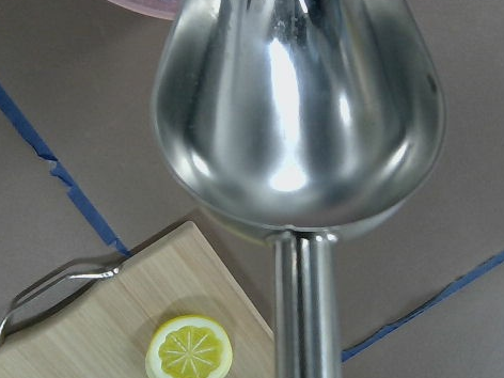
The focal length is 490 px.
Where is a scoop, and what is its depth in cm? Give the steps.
Location: (298, 105)
Edges: (204, 205), (442, 102)
Size in pixels = sqrt((442 - 204)^2 + (205 - 102)^2) = 259 px
True size: about 6.8 cm
Distance = focal length * true size / size in pixels = 490 * 6.8 / 259 = 12.9 cm
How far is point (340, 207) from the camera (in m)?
0.120
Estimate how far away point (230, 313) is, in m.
0.385
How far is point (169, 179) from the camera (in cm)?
36.5
